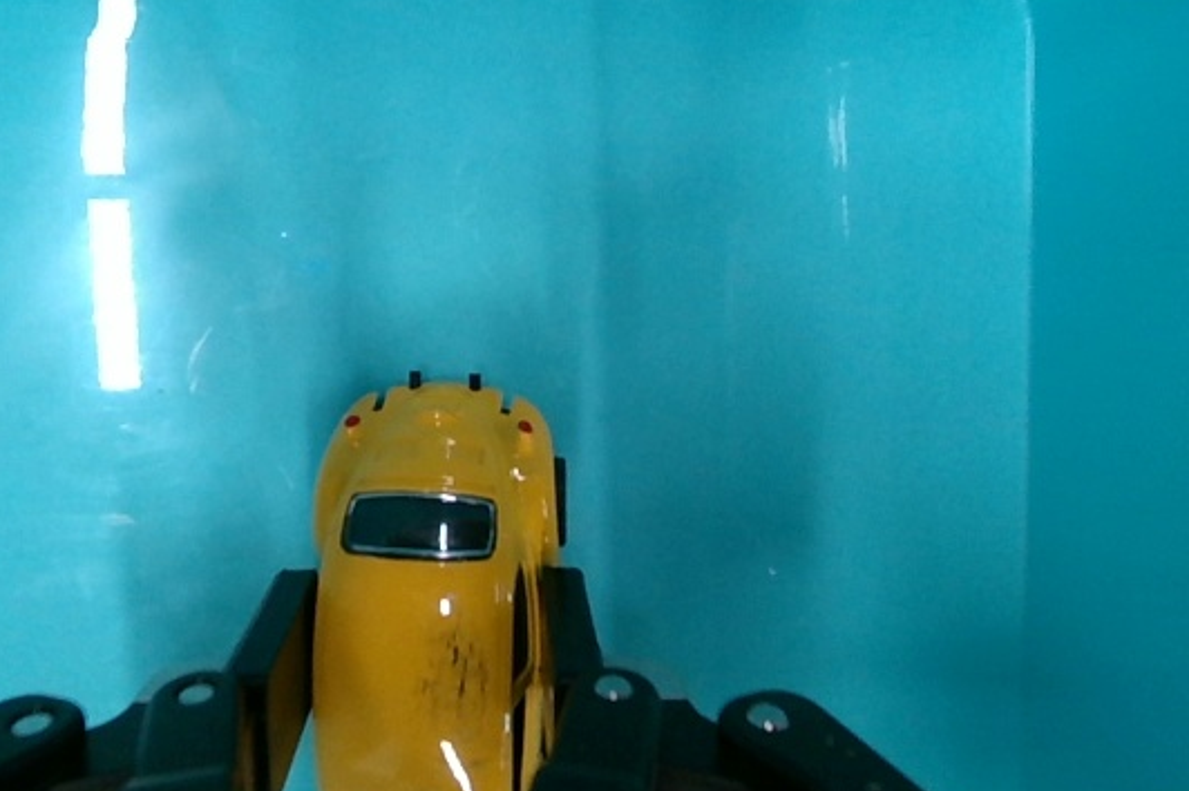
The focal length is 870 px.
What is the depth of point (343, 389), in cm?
18.2
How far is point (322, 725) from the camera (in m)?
0.14
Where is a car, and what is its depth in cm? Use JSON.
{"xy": [432, 615], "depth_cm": 13.6}
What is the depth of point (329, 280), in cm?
18.0
